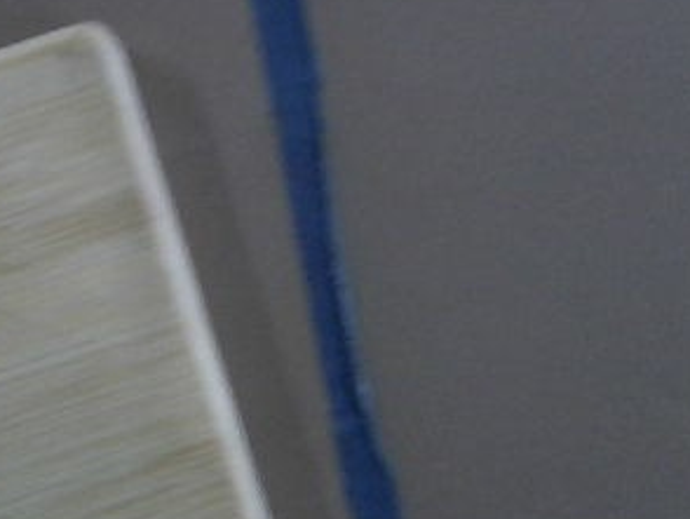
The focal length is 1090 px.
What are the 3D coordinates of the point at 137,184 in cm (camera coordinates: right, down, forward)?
(-3.4, -1.2, 17.7)

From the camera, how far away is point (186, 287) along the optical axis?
7.10 inches

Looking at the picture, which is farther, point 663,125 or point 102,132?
point 663,125

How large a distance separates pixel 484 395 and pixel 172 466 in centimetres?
5.8

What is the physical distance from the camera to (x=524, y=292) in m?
0.201

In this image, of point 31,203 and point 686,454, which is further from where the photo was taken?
point 686,454

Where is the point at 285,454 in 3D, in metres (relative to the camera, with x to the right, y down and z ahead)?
(-0.011, 0.035, 0.196)

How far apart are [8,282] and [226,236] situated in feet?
0.129

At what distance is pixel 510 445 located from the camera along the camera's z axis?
0.662 ft

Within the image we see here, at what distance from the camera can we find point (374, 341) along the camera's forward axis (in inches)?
7.77

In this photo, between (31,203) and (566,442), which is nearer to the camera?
(31,203)

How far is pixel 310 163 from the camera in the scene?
194 mm

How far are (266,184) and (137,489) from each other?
2.24 inches

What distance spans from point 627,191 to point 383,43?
2.02 inches

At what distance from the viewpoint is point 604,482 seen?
20.5 cm

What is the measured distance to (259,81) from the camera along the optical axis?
0.630 feet

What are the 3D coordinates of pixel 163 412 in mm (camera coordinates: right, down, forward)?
(-30, 25, 180)

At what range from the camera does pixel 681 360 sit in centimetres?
20.5

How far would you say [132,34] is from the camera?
18.9cm

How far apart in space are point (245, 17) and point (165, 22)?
0.014m
